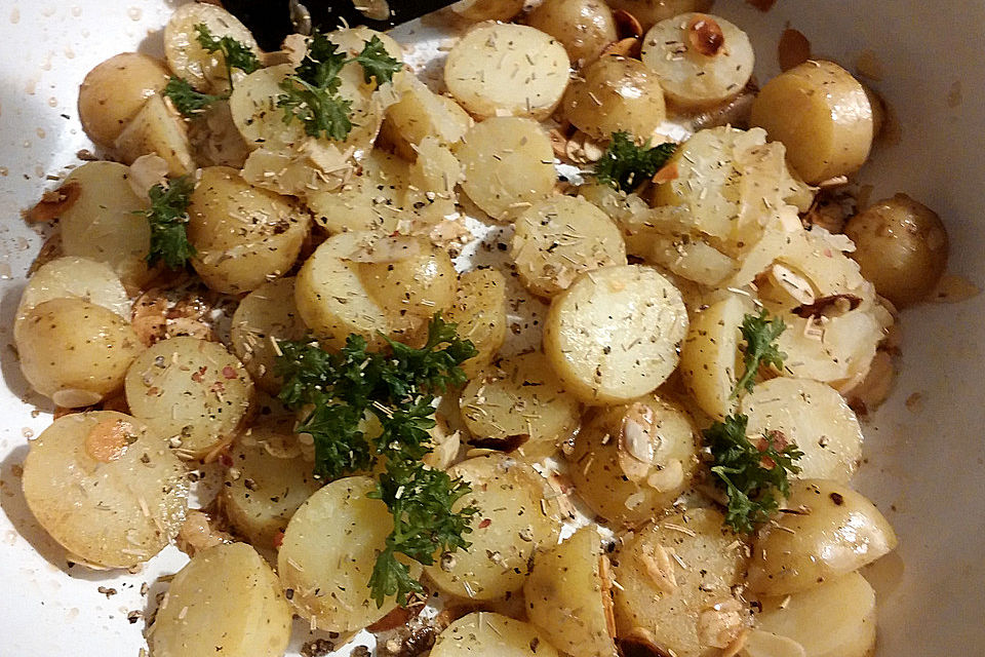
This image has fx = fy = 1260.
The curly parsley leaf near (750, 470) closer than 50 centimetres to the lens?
Yes.

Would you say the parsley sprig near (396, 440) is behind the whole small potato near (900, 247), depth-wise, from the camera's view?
No.

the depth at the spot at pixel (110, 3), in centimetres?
Approx. 40.6 centimetres.

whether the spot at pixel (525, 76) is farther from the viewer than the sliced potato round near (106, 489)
Yes.

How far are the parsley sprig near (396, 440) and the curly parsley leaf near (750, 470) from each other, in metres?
Approx. 0.100 metres.

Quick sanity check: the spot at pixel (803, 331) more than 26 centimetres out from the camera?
Yes.

